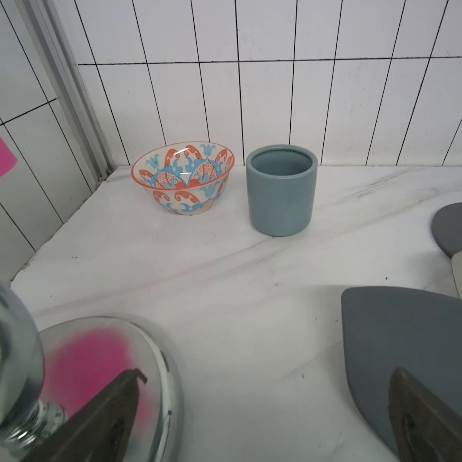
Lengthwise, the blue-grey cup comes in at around 9.5 centimetres.
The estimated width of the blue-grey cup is 6.6 centimetres.
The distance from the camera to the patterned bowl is 34.8 centimetres.
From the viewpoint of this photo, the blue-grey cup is 29.1 centimetres away.
